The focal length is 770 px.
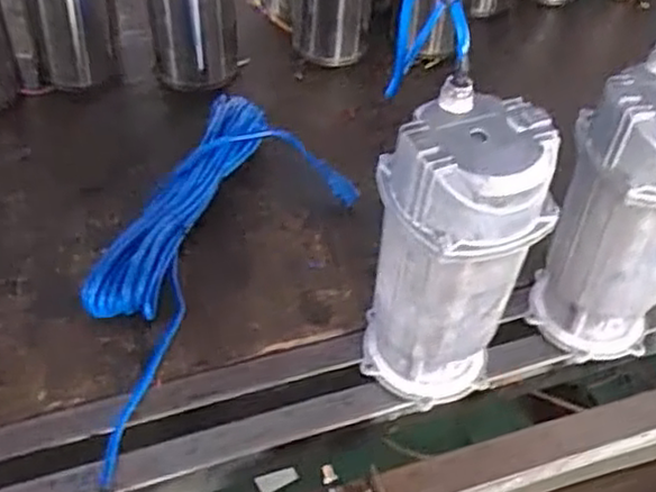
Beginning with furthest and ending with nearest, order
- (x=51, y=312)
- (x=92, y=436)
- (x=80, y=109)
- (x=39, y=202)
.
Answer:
(x=80, y=109) → (x=39, y=202) → (x=51, y=312) → (x=92, y=436)

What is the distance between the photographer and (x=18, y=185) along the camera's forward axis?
991 millimetres

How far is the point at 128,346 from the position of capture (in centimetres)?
80.6

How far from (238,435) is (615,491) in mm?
461

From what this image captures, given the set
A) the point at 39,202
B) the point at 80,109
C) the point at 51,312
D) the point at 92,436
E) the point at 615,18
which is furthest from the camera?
the point at 615,18

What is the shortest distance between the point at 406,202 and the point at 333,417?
0.851 feet

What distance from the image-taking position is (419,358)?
0.73m

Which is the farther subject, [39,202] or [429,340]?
[39,202]

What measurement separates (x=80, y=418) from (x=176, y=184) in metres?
0.31

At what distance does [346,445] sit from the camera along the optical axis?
29.92 inches

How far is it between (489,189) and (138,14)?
2.453ft

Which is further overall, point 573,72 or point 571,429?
point 573,72

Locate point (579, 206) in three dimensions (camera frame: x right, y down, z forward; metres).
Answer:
(0.241, -0.038, 0.733)

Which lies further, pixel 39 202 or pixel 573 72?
pixel 573 72

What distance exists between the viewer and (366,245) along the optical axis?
0.92m

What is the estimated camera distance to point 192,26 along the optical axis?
1105 mm

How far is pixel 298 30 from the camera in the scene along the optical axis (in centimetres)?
120.4

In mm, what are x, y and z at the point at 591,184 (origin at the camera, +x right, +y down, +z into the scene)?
(242, -56, 699)

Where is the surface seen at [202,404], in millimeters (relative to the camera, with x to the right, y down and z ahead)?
(-123, 156, 764)

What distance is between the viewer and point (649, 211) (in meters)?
0.67

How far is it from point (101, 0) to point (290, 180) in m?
0.37

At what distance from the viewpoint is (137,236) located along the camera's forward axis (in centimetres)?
85.1

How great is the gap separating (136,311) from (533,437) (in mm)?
425
